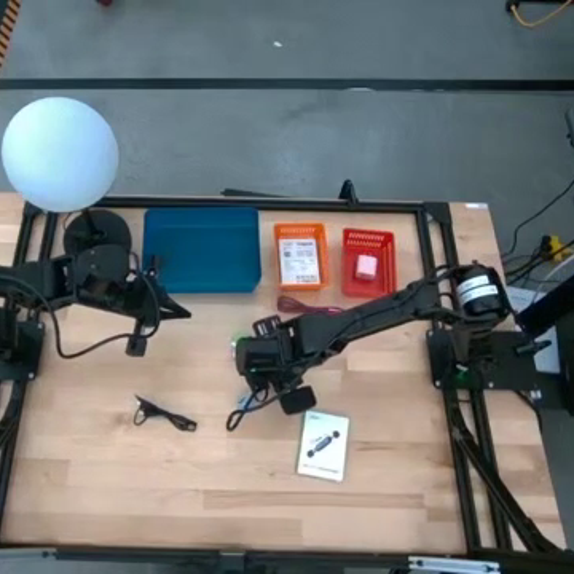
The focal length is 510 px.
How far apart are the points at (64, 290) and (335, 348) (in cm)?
43.6
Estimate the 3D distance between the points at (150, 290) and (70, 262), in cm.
13.8
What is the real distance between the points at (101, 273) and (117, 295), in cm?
8.8
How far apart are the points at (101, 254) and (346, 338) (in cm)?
39.6
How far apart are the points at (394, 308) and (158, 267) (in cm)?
39.2
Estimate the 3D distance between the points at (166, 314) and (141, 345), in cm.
7.5
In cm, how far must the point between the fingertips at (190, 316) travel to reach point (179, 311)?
2.3
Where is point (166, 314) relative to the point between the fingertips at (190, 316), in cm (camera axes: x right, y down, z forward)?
-3.9, -0.5, -3.4
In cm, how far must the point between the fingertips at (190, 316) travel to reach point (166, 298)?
6.2
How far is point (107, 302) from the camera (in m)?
0.834
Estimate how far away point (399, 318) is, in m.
0.714
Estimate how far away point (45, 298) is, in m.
0.785
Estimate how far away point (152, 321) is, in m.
0.863
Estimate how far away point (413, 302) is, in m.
0.695
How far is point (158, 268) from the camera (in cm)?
87.1
